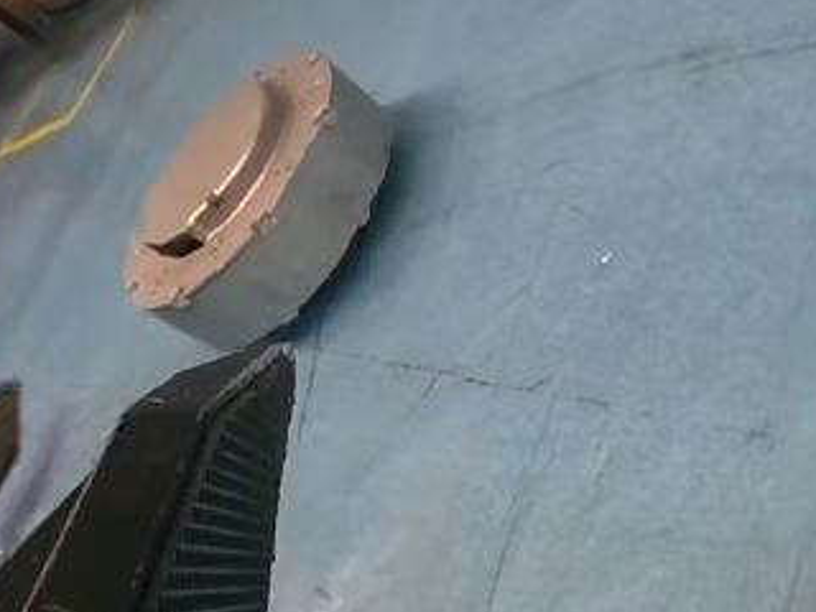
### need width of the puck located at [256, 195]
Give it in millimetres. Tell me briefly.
Something like 89 mm.

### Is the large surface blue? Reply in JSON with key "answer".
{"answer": "yes"}

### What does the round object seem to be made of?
Metal or metallic-looking plastic

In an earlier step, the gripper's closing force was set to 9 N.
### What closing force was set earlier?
The closing force was set to 9 N.

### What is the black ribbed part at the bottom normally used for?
It is a gripper finger, normally used for grasping and holding objects.

